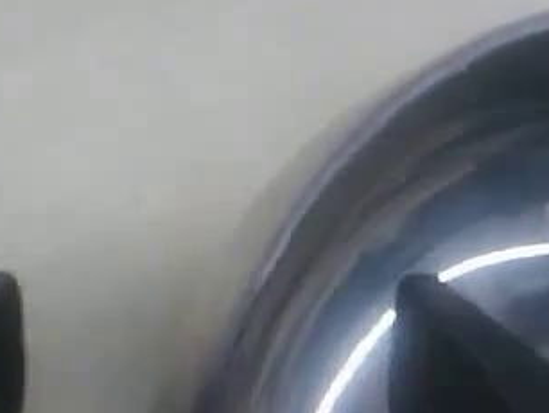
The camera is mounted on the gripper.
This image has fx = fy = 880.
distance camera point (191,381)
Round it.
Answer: 0.15m.
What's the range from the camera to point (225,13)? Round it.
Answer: 0.16m.
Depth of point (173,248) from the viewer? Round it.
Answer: 0.15m.
